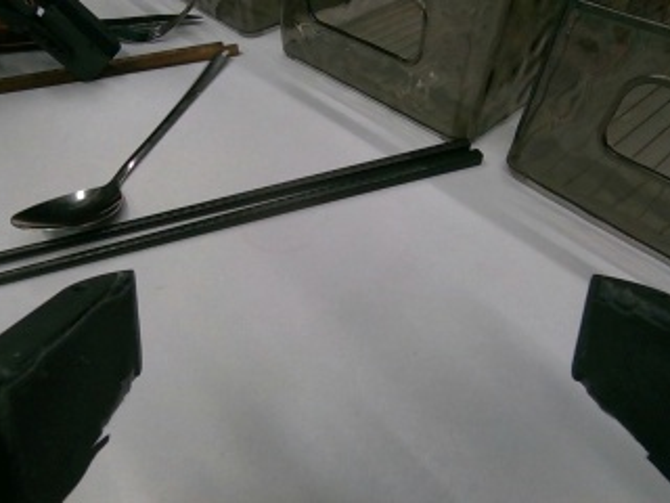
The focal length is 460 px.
1. Please tell me the depth of pixel column 627, row 416 as seen from the camera.
Options: 8.0cm | 4.6cm | 13.9cm | 24.0cm
8.0cm
2. Find the distance between pixel column 319, row 135 and the camera.
Options: 11.5cm | 24.1cm | 5.5cm
24.1cm
3. What depth would a depth sensor at the camera report for pixel column 28, row 237?
Options: 19.5cm | 13.0cm
19.5cm
4. how far is pixel column 648, row 72 from pixel column 28, row 237 in real life
Options: 17.9cm | 25.0cm
25.0cm
5. What's the distance to pixel column 505, row 122 from the camera position?
Options: 24.6cm | 36.4cm
24.6cm
6. Which is nearer to us in this shot, pixel column 137, row 233 or pixel column 648, row 72?
Options: pixel column 137, row 233 | pixel column 648, row 72
pixel column 648, row 72
